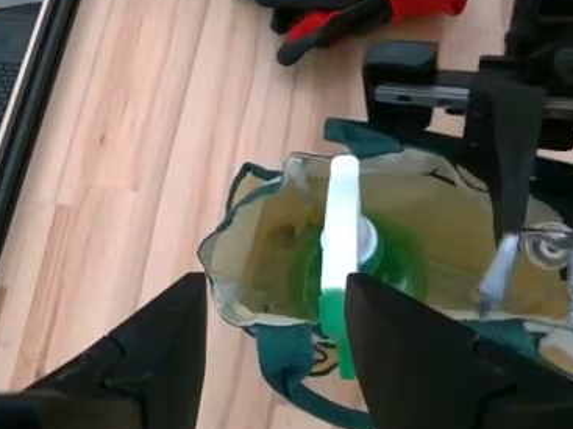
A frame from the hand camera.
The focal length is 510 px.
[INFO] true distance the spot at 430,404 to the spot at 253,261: 19 centimetres
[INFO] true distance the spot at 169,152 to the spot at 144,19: 14 centimetres
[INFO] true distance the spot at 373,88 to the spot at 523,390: 22 centimetres
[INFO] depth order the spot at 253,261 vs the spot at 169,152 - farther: the spot at 169,152
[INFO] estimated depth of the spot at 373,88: 27 centimetres
